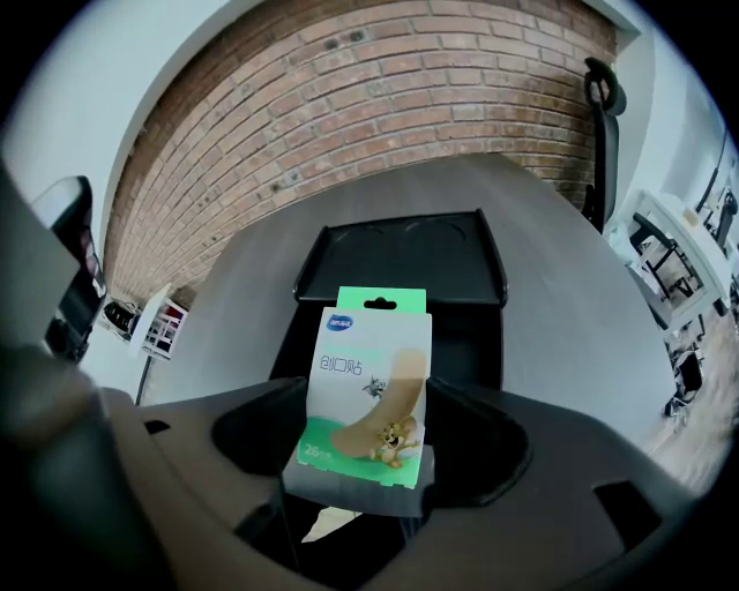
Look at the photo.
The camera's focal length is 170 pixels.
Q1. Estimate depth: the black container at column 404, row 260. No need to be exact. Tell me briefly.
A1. Estimated at 0.20 metres.

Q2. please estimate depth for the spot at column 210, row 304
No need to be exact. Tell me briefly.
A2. The depth is 0.42 metres.

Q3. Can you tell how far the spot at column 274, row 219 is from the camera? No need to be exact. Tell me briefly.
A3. 0.60 metres, roughly.

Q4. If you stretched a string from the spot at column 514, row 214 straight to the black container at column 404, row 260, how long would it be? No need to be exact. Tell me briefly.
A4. Around 0.29 metres.

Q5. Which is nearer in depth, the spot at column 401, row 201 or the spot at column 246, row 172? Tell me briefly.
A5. That's the spot at column 401, row 201.

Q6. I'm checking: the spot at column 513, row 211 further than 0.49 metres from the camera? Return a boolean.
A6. False

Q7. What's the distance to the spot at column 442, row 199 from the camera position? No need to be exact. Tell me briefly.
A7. 0.36 metres.

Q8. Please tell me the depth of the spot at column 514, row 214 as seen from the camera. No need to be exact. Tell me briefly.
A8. Its depth is about 0.28 metres.

